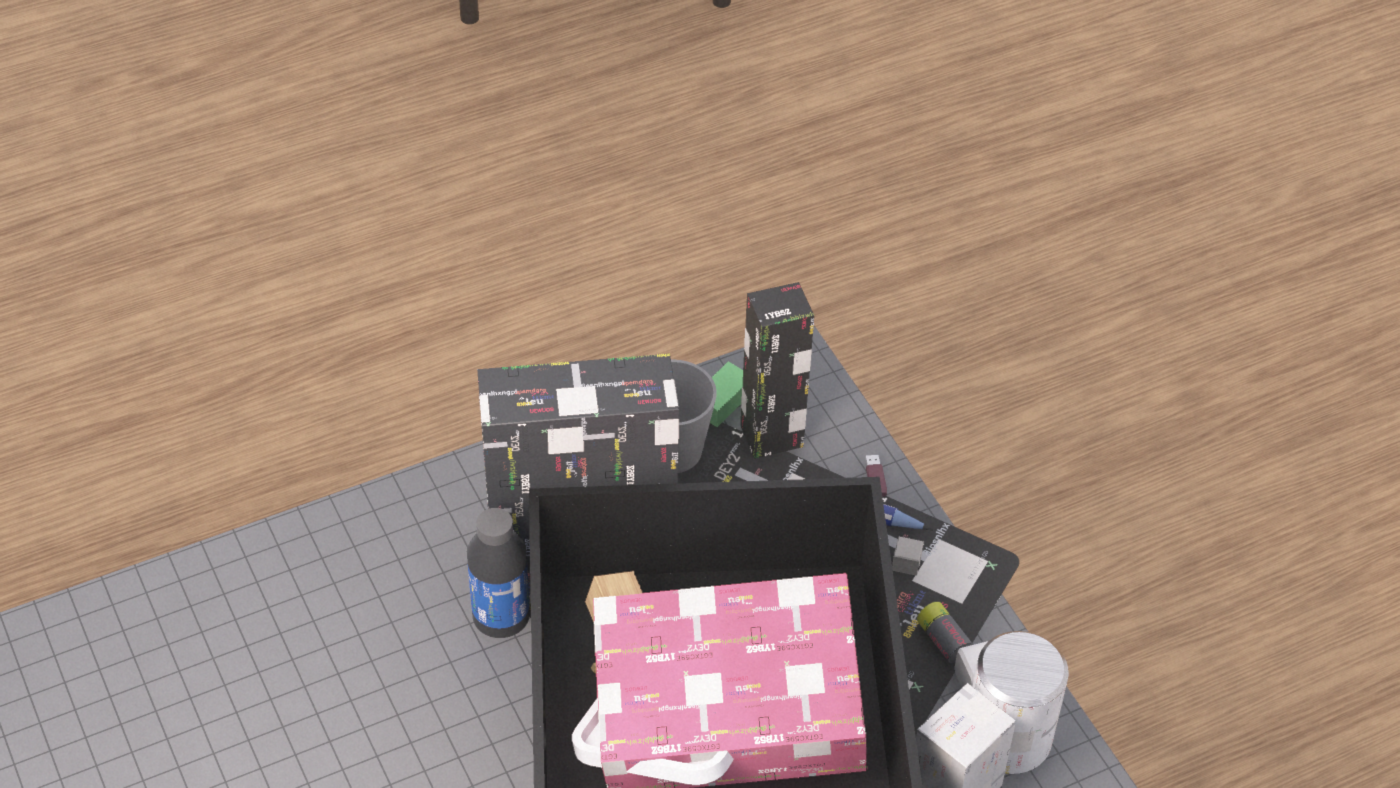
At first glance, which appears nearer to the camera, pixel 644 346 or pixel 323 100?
pixel 644 346

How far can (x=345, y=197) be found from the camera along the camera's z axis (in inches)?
131.12

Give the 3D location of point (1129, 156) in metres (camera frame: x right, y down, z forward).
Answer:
(0.613, -0.339, 3.416)

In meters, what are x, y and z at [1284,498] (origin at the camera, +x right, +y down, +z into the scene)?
(0.736, 0.132, 3.016)

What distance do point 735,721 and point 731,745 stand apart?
0.02 metres

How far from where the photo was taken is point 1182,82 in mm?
3520

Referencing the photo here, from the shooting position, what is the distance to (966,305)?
3.22 m

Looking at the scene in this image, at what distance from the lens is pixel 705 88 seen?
3.49 meters

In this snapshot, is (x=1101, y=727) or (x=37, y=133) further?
(x=37, y=133)

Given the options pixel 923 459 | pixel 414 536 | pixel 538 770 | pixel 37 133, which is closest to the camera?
pixel 538 770

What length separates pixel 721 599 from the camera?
196.1cm

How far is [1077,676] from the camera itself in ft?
9.30

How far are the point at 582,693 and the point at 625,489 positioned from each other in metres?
0.18

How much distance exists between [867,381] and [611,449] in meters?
1.16

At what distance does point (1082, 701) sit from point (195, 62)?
1615 mm

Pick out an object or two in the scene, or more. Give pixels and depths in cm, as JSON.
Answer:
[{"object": "cube", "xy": [907, 556], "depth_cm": 211.8}]

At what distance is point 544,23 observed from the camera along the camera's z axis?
11.737 ft

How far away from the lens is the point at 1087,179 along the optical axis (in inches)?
133.20
